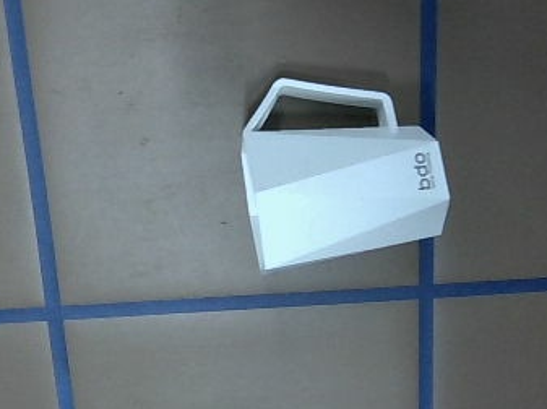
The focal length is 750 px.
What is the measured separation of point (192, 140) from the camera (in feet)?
1.493

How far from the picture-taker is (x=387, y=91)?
0.453m

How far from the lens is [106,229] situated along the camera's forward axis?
469mm

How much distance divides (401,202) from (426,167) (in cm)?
2.3

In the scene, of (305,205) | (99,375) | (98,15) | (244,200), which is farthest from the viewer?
(99,375)

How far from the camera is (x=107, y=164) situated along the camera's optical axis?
45.6 centimetres

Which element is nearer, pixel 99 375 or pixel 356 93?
pixel 356 93

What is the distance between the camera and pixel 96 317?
487 mm

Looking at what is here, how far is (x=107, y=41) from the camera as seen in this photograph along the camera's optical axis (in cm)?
43.4

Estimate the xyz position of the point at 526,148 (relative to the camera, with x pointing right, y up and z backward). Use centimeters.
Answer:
(15.8, 3.5, -46.9)

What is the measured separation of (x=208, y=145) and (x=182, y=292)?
0.099 meters

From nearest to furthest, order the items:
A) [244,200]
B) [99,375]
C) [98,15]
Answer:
[98,15] → [244,200] → [99,375]

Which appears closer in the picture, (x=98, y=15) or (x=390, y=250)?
(x=98, y=15)

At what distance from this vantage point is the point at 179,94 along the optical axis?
0.446m

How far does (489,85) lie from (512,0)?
51 mm

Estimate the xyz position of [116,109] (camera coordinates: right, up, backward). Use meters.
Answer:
(-0.094, 0.057, -0.447)

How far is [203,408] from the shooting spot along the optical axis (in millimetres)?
512

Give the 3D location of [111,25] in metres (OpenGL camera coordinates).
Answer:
(-0.094, 0.104, -0.432)

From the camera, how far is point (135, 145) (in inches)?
17.87

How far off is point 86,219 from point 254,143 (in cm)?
12.8

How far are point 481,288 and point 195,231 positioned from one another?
19.1 cm

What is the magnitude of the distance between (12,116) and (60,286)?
0.112 metres

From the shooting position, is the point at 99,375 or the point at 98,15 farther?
the point at 99,375
